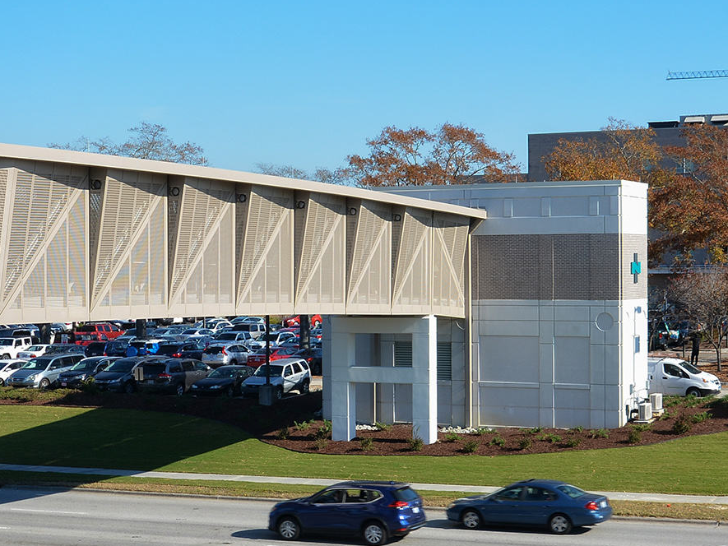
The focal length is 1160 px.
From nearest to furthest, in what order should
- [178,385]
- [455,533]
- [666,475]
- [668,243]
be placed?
[455,533] → [666,475] → [178,385] → [668,243]

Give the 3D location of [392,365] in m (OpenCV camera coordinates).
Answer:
(1.15, 3.57, 44.88)

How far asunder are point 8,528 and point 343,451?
13.0m

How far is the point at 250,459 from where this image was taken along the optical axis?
40.3 m

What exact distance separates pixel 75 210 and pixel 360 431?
20386 millimetres

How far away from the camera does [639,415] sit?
43.5m

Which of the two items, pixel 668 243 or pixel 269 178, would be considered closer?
pixel 269 178

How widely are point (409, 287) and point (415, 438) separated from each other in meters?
5.44

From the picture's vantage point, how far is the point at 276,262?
109 ft

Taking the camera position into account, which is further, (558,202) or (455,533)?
(558,202)

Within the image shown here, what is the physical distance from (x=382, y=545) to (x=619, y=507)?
23.1 ft

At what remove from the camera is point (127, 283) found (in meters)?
27.2

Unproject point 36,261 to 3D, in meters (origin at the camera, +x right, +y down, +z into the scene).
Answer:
(-6.73, -0.24, 24.72)

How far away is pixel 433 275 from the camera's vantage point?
41.7 meters

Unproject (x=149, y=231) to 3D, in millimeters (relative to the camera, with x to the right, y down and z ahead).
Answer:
(-5031, -987, 27995)

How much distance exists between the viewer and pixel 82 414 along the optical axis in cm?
5052

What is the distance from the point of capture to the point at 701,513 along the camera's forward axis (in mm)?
28949

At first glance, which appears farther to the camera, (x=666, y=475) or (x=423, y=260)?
(x=423, y=260)

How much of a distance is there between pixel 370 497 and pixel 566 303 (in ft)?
56.7

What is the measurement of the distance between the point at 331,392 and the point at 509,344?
272 inches

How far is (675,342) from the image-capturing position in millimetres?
75975

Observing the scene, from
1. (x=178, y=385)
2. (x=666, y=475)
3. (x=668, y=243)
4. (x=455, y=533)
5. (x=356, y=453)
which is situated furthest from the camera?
(x=668, y=243)

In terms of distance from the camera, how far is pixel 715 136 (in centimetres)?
7426
